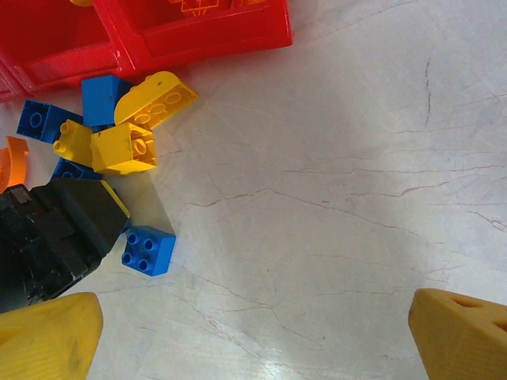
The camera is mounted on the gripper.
[request] To move the view from the yellow lego at (162,95) over to the yellow brick at (71,146), should the frame pan right or left?
A: left
B: right
[reply] A
[request] Which way, rightward or leftward in the camera's view, must the yellow brick at (71,146) be slid to knock into the blue brick at (150,245)?
A: leftward
B: rightward
[reply] B
